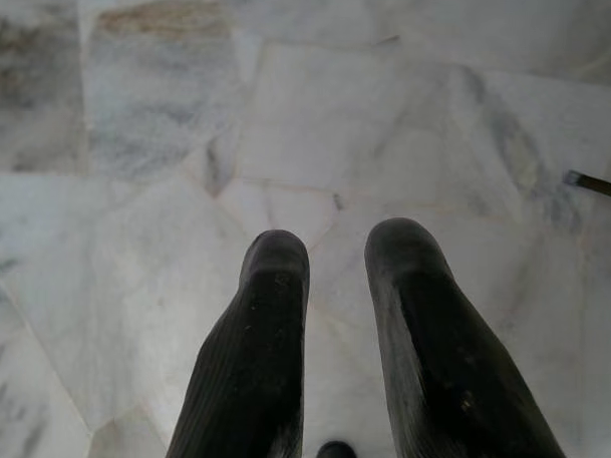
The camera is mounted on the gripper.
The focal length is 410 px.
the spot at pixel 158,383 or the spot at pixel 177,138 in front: The spot at pixel 158,383
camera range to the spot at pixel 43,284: 72 cm
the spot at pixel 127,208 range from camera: 75 cm
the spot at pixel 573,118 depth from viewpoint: 81 cm
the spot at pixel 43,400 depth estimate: 66 cm
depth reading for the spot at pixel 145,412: 65 cm
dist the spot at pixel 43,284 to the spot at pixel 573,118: 106 cm
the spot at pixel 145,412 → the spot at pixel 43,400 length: 17 cm
